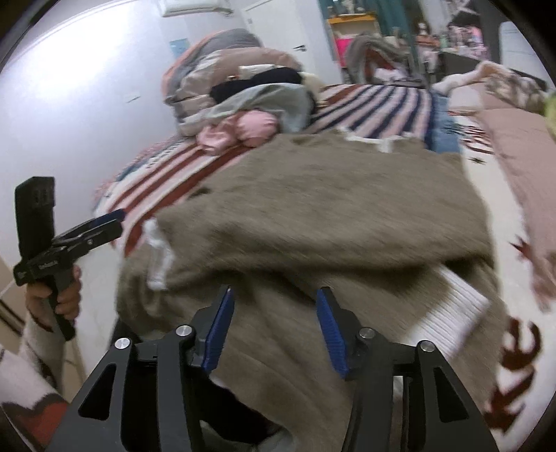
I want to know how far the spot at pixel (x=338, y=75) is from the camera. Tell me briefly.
About 2219 millimeters.
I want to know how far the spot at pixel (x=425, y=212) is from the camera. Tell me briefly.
About 172 millimeters.
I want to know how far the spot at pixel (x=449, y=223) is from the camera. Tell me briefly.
About 153 millimeters.
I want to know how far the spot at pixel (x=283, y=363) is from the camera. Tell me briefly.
About 141 millimeters.
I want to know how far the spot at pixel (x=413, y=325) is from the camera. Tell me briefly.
About 107 millimeters.
